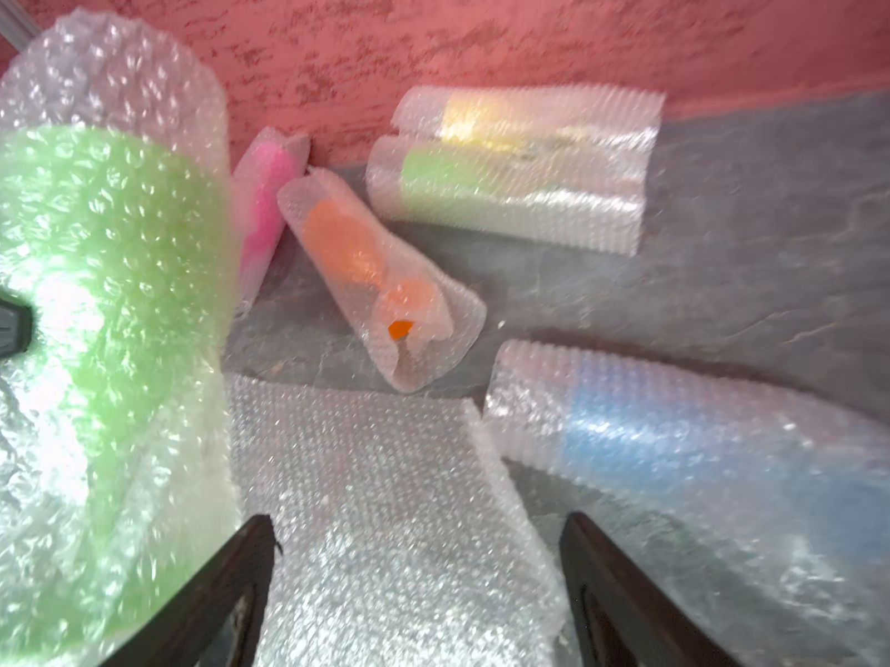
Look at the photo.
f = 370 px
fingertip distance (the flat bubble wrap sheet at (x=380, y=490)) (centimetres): 26.9
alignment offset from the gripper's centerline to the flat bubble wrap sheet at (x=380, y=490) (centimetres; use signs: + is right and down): [-3.1, 19.3]
